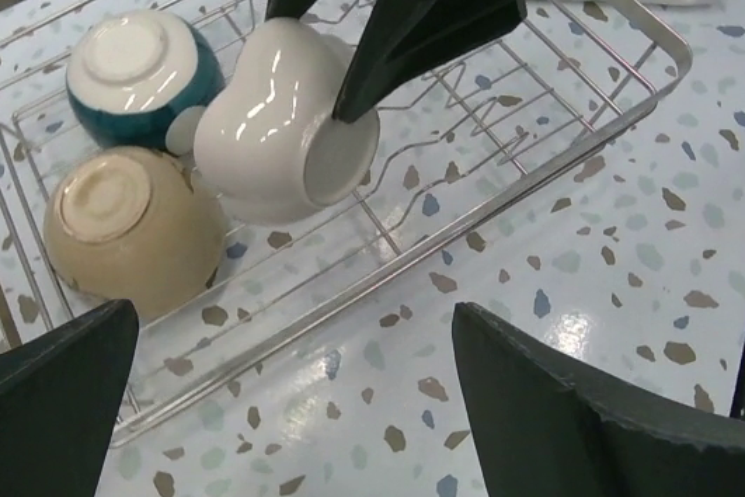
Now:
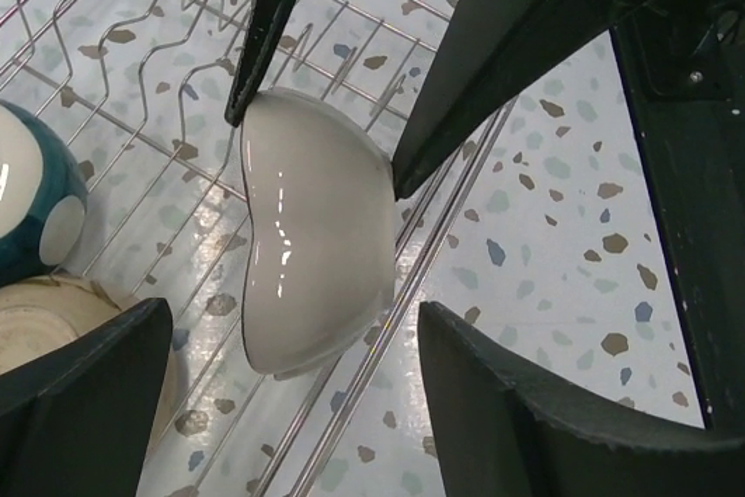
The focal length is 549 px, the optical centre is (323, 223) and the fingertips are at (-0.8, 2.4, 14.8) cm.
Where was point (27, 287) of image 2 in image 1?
[142, 149]
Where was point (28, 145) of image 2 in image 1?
[190, 58]
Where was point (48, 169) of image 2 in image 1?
[196, 81]
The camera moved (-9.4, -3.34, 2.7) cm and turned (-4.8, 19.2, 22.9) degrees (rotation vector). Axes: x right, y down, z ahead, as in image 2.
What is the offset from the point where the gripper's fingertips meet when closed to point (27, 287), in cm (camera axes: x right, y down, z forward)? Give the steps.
Match in image 1: (142, 149)
Lens distortion: small
Corrected for the turn = (142, 149) rotated by (4.8, -19.2, -22.9) degrees = (-125, 218)
Shift in x = -125 − 27 = -152 px
Pixels from centre = -125 − 323 = -448 px
Depth = (focal length × move right − pixels from centre × move ahead) ÷ shift = (549 × (-9.4) − (-448) × 2.7) ÷ (-152) = (-5160.6 − (-1209.6)) ÷ (-152) = -3951 ÷ (-152) = 26.0 cm
Right of the camera ≈ -14.2 cm
Down from the camera ≈ 3.0 cm
From the fingertips = (right, down, depth) − fingertips = (-14.2, 3.0, 26.0) − (-0.8, 2.4, 14.8) = (-13.4, 0.6, 11.2) cm
Between the fingers? no
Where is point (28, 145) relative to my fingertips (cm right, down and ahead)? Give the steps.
Match in image 1: (190, 58)
Lens distortion: small
Corrected for the turn = (190, 58) rotated by (4.8, -19.2, -22.9) degrees = (-114, 93)
Shift in x = -114 − 28 = -142 px
Pixels from centre = -114 − 323 = -437 px
Depth = (focal length × move right − pixels from centre × move ahead) ÷ shift = (549 × (-9.4) − (-437) × 2.7) ÷ (-142) = (-5160.6 − (-1179.9)) ÷ (-142) = -3980.7 ÷ (-142) = 28.0 cm
Right of the camera ≈ -15.2 cm
Down from the camera ≈ -4.0 cm
From the fingertips = (right, down, depth) − fingertips = (-15.2, -4.0, 28.0) − (-0.8, 2.4, 14.8) = (-14.4, -6.4, 13.2) cm
Between the fingers? no
